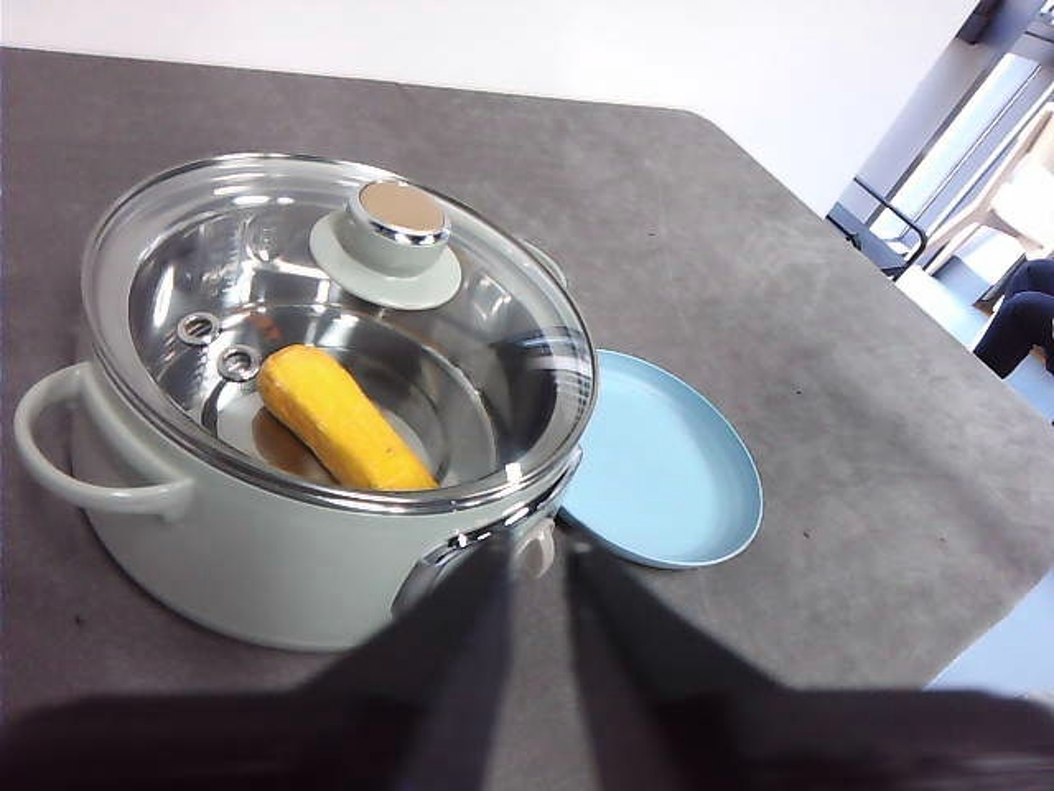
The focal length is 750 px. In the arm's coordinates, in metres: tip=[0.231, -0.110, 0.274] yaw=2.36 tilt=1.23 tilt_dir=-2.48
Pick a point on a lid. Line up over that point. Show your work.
Lid: pixel (331, 315)
Where the gripper would land: below the picture
Gap right in the picture ≈ -0.063 m
Gap up in the picture ≈ 0.263 m
Picture right, in the arm's axes = (cos(yaw), sin(yaw)) = (cos(2.36), sin(2.36)) = (-0.710, 0.704)
Picture up, in the arm's axes = (-sin(yaw), cos(yaw)) = (-0.704, -0.710)
Move = gap right * picture right + gap up * picture up = -0.063 * (-0.710, 0.704) + 0.263 * (-0.704, -0.710) = (-0.140, -0.231) m
Goal = tip + move = (0.231, -0.110) + (-0.140, -0.231) = (0.091, -0.341) m
Length of the move = sqrt((-0.140)^2 + (-0.231)^2) = 0.270 m
Lined up already (within 0.02 m)? 0.270 >= 0.02, so no
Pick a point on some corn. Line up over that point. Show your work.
Corn: pixel (343, 421)
Where the gripper would land: below the picture
Gap right in the picture ≈ -0.041 m
Gap up in the picture ≈ 0.190 m
Picture right, in the arm's axes = (cos(yaw), sin(yaw)) = (cos(2.36), sin(2.36)) = (-0.710, 0.704)
Picture up, in the arm's axes = (-sin(yaw), cos(yaw)) = (-0.704, -0.710)
Move = gap right * picture right + gap up * picture up = -0.041 * (-0.710, 0.704) + 0.190 * (-0.704, -0.710) = (-0.105, -0.164) m
Goal = tip + move = (0.231, -0.110) + (-0.105, -0.164) = (0.126, -0.274) m
Length of the move = sqrt((-0.105)^2 + (-0.164)^2) = 0.195 m
Lined up already (within 0.02 m)? 0.195 >= 0.02, so no
